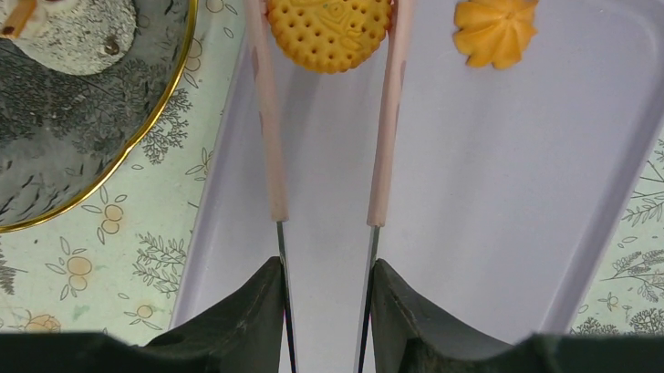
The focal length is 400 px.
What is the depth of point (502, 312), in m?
0.237
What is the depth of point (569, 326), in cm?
23.7
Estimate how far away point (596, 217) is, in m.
0.228
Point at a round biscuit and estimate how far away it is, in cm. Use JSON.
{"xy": [329, 26], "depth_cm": 14.1}
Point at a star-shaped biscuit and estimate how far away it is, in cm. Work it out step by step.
Location: (495, 30)
Edges: (457, 30), (536, 32)
Span in the image = √((536 - 457)² + (32 - 30)²) = 79 px
True span ≈ 4.0 cm
Depth = focal length · true span / span in the image = 400 · 4.0 / 79 = 20.3 cm
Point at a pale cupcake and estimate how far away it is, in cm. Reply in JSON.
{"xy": [67, 22], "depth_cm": 16.2}
